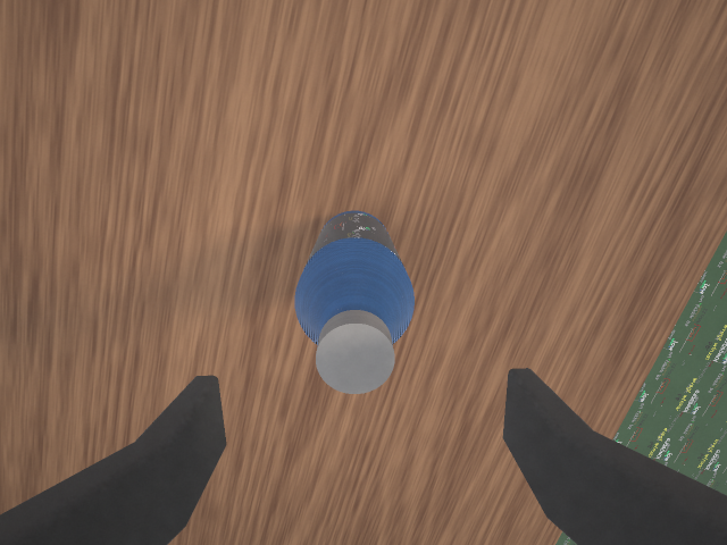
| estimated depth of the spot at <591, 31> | 28.5 cm. |
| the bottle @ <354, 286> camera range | 16.9 cm. |
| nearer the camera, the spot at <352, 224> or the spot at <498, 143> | The spot at <352, 224>. |
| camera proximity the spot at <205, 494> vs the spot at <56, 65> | The spot at <56, 65>. |
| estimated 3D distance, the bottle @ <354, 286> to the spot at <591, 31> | 28.1 cm. |
